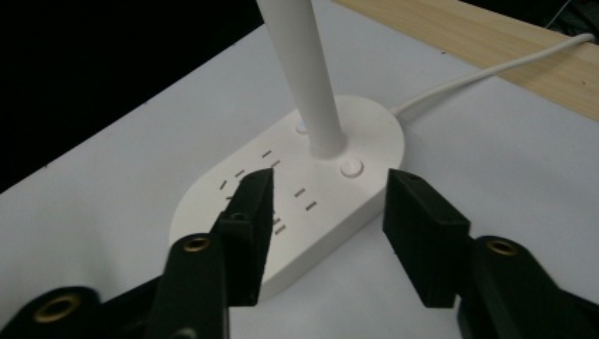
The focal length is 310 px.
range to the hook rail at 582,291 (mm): Not in the image.
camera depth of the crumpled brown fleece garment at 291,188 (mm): No crumpled brown fleece garment visible.
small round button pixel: 352,168
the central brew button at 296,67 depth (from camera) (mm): Not in frame.
